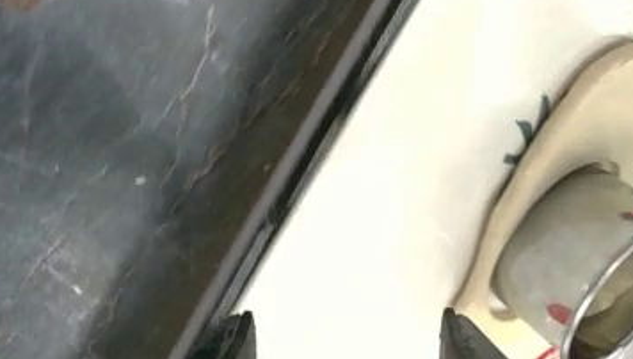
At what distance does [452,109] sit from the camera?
19.1 cm

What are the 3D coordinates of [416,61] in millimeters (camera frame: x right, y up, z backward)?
(23, 26, -175)

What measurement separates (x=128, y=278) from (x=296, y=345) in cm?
6.2

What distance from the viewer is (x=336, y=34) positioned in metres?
0.159

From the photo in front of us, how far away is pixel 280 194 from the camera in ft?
0.576

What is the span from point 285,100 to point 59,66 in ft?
0.156

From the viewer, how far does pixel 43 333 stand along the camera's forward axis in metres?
0.159

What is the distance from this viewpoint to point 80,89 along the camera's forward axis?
0.135m

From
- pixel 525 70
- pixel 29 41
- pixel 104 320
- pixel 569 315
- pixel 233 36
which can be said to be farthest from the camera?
pixel 569 315

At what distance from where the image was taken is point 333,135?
17.4 centimetres

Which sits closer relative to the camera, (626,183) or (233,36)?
(233,36)

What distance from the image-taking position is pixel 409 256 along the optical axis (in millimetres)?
217

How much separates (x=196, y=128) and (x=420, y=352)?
0.133 m

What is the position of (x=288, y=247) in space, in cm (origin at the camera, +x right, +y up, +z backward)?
(-0.6, -1.7, -18.6)

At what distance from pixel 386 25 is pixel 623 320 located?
0.146 meters

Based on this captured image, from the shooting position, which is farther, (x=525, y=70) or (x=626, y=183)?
(x=626, y=183)

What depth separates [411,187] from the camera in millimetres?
199

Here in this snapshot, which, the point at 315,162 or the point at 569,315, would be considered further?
the point at 569,315

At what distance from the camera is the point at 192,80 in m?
0.146

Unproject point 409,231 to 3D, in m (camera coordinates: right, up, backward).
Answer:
(0.026, -0.015, -0.210)

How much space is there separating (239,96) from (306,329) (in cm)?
7.9

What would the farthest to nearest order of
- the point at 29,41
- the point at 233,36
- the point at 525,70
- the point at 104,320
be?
the point at 525,70 > the point at 104,320 > the point at 233,36 > the point at 29,41
